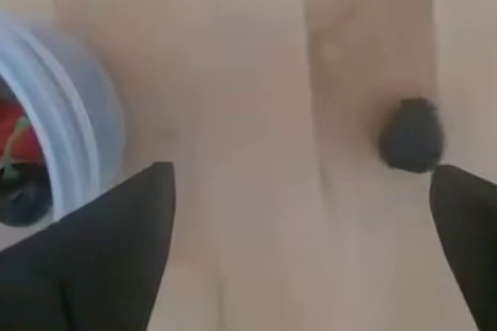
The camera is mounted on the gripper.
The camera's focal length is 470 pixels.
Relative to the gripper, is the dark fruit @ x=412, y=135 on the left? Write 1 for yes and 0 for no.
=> 0
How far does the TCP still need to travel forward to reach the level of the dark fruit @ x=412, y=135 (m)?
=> 0.066 m
